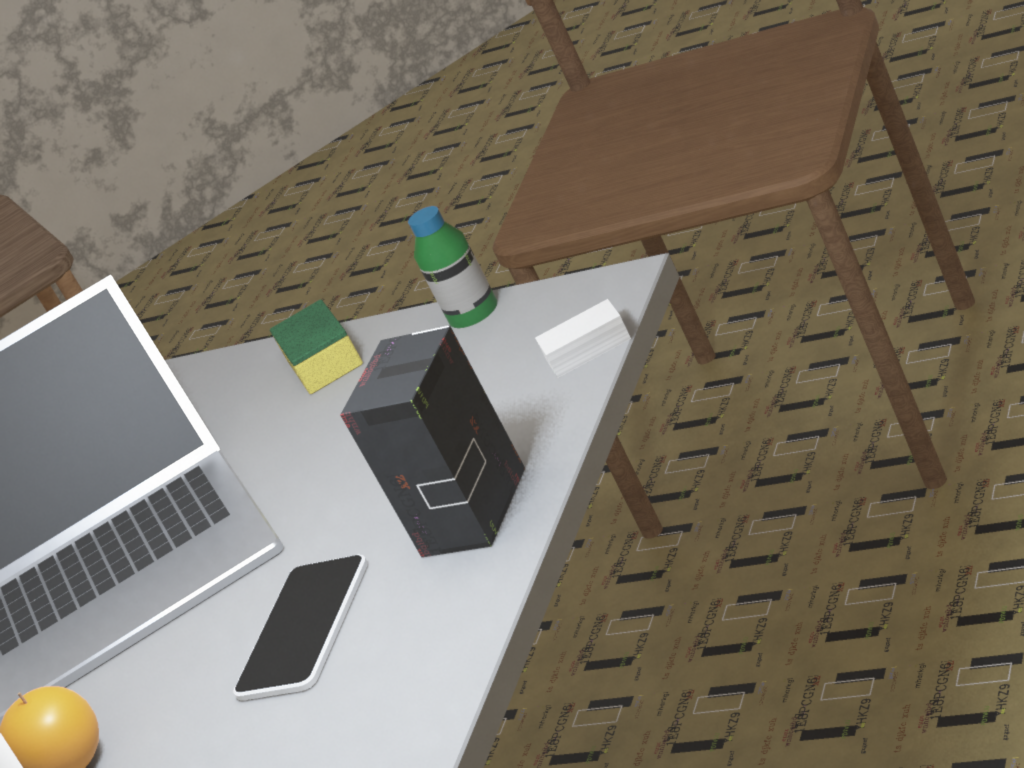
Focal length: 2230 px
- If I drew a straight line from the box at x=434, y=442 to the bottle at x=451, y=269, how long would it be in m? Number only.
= 0.36
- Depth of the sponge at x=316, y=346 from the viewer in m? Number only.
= 2.05
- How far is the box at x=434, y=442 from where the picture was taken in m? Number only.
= 1.69
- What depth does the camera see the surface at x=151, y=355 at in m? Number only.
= 2.04
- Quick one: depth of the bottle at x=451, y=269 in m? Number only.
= 2.02
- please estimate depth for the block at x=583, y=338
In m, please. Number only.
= 1.90
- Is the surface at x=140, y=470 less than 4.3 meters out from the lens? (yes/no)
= yes
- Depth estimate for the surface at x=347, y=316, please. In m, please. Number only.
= 3.77
